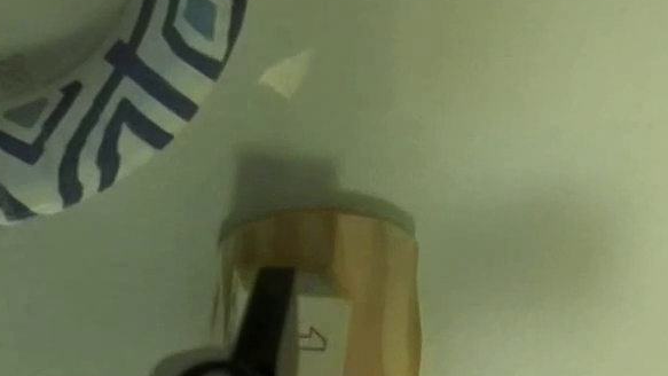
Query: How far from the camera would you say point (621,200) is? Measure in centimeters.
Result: 27.7
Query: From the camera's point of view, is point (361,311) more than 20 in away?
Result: no
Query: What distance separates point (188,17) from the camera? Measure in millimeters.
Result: 207
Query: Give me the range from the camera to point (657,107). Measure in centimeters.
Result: 27.2
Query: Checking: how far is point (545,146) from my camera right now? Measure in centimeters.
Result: 26.8
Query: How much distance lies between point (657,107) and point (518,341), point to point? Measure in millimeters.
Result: 90
